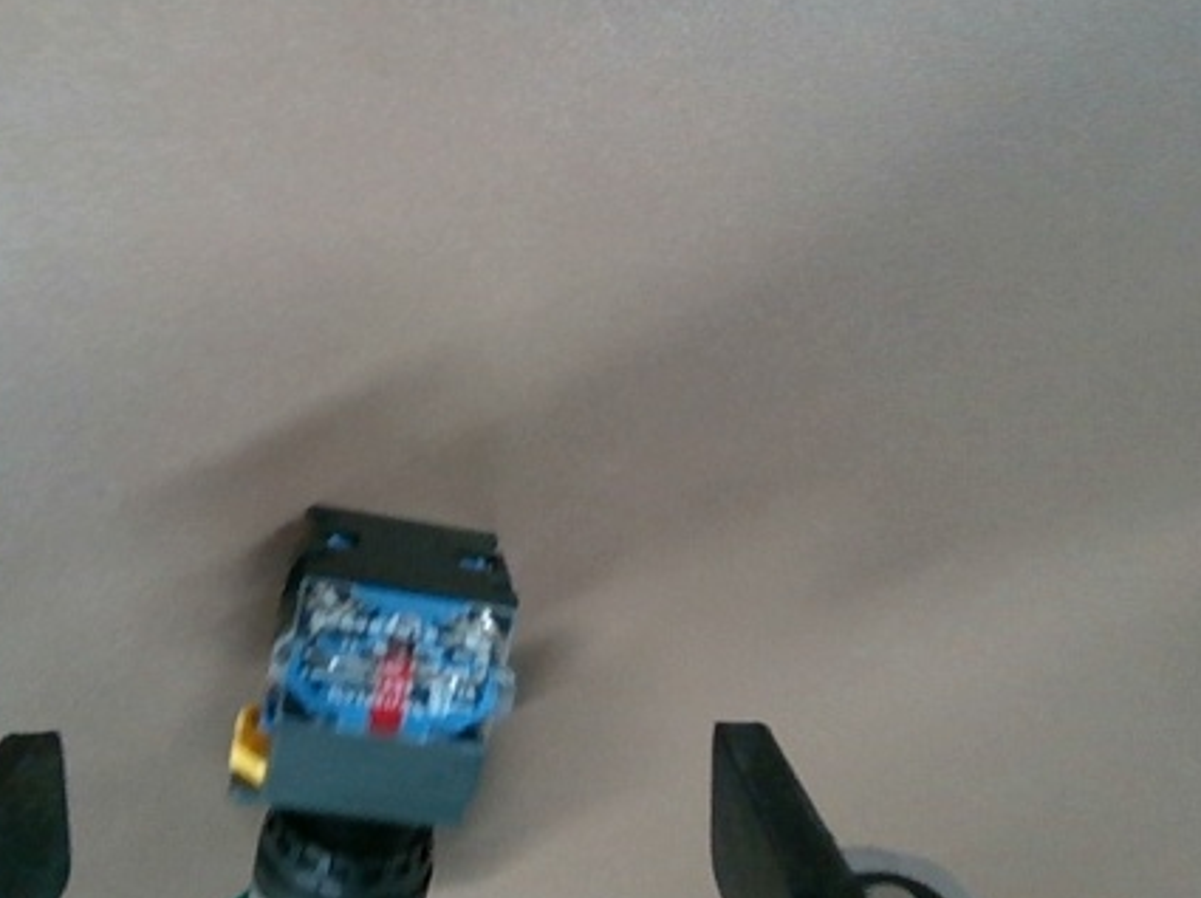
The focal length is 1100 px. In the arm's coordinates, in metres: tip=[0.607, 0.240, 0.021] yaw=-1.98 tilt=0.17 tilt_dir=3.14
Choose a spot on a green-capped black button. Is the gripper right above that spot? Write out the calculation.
Green-capped black button: at (371, 738)
Where the gripper would land: (395, 753)
Offset right in the picture ≈ -0.003 m
Offset up in the picture ≈ 0.003 m
Picture right, in the arm's axes = (cos(yaw), sin(yaw)) = (cos(-1.98), sin(-1.98)) = (-0.398, -0.917)
Picture up, in the arm's axes = (-sin(yaw), cos(yaw)) = (0.917, -0.398)
Move = offset right × picture right + offset up × picture up = -0.003 × (-0.398, -0.917) + 0.003 × (0.917, -0.398) = (0.004, 0.002) m
New position = tip + move = (0.607, 0.240) + (0.004, 0.002) = (0.611, 0.242) m
Length of the move = √(0.004² + 0.002²) = 0.004 m
Lined up (within 0.02 m)? 0.004 < 0.02, so yes
